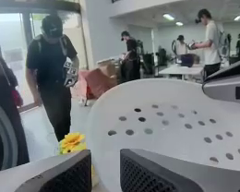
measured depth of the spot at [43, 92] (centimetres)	125
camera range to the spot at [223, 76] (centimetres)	19
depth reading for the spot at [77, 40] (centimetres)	391
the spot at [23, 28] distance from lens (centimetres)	253
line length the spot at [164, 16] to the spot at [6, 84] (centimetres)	589
